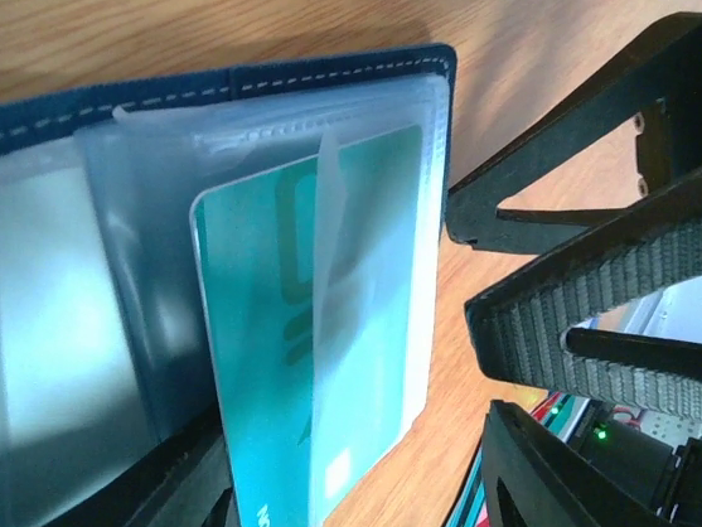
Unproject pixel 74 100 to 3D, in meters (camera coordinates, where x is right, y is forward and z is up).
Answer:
(-0.034, 0.061, 0.020)

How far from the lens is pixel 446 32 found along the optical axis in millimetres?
114

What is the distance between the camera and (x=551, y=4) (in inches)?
5.80

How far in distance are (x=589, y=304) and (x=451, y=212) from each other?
61 millimetres

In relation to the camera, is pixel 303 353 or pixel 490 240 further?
pixel 490 240

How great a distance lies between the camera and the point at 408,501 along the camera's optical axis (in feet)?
0.624

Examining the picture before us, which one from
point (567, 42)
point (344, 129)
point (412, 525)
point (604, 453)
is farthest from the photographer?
point (604, 453)

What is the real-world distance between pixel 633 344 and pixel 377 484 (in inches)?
4.25

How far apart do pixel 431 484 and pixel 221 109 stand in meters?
0.182

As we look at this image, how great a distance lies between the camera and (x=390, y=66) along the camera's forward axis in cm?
9.8

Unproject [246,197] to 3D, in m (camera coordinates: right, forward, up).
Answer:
(-0.015, 0.071, 0.010)

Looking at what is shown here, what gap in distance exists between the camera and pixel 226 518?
3.43 inches

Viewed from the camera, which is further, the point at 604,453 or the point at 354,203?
the point at 604,453

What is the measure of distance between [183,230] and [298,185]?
19mm

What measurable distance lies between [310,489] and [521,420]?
1.88 inches

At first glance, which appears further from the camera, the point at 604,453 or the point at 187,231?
the point at 604,453

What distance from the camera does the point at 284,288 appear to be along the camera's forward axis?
8.0 centimetres

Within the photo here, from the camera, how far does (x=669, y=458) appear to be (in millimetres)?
378

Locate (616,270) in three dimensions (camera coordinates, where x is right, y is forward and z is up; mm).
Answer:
(39, 72, -1)

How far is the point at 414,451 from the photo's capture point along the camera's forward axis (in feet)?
0.585

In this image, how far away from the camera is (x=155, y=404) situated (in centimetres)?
8.2

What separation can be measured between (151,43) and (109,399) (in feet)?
0.173

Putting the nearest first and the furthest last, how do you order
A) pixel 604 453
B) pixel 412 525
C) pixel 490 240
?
pixel 490 240, pixel 412 525, pixel 604 453
